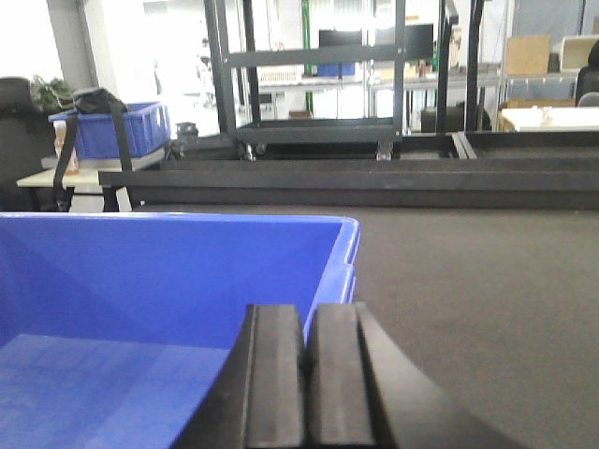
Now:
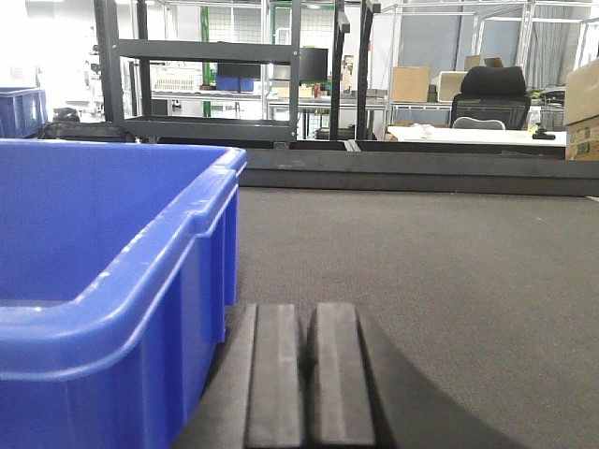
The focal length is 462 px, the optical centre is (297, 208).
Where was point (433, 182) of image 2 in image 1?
[555, 198]
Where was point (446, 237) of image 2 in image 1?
[570, 274]
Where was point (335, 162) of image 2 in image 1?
[445, 180]
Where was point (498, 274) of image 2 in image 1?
out of view
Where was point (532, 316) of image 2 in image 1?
out of view
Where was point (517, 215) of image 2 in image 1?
out of view
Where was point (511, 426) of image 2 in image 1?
out of view
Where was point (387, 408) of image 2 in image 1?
on the gripper
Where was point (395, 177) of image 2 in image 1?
[510, 193]
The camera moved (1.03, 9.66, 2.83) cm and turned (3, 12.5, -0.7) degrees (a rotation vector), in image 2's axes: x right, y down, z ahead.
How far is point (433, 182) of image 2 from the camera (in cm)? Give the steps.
Match in image 1: (555, 198)
Lens distortion: small
Without the rotation = (555, 198) rotated by (-3, -12.5, 0.7) degrees = (435, 224)
Parallax in y = 224 - 182 = 42 px
Pixels from centre = 224 - 208 = 16 px
Depth = (focal length × move down - pixels from centre × move ahead) / parallax = (462 × 9.66 - 16 × 2.83) / 42 = (4462.92 - 45.28) / 42 = 4417.64 / 42 = 105.2 cm
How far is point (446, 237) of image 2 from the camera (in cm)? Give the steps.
Match in image 1: (570, 274)
Lens distortion: small
Without the rotation = (570, 274) rotated by (-3, -12.5, 0.7) degrees = (449, 294)
Parallax in y = 294 - 237 = 57 px
Pixels from centre = 294 - 208 = 86 px
Depth = (focal length × move down - pixels from centre × move ahead) / parallax = (462 × 9.66 - 86 × 2.83) / 57 = (4462.92 - 243.38) / 57 = 4219.54 / 57 = 74.0 cm
